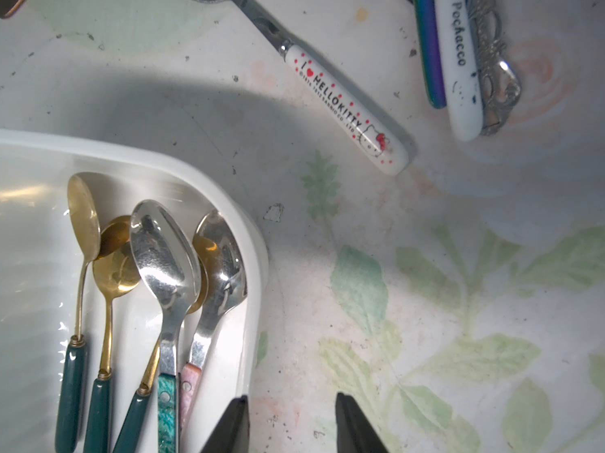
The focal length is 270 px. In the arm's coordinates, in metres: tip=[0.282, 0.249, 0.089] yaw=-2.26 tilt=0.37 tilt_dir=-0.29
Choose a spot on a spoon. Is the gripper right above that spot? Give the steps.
Spoon: pixel (85, 222)
Spot straight below the gripper: (301, 318)
Offset right in the image ≈ -0.122 m
Offset up in the image ≈ 0.056 m
Image right, in the arm's axes = (cos(yaw), sin(yaw)) = (cos(-2.26), sin(-2.26)) = (-0.636, -0.772)
Image up, in the arm's axes = (-sin(yaw), cos(yaw)) = (0.772, -0.636)
Move = offset right · image right + offset up · image up = -0.122 · (-0.636, -0.772) + 0.056 · (0.772, -0.636) = (0.121, 0.059) m
Target = tip + move = (0.282, 0.249) + (0.121, 0.059) = (0.403, 0.308) m
Distance to move = √(0.121² + 0.059²) = 0.135 m
Lined up (within 0.02 m)? 0.135 ≥ 0.02, so no
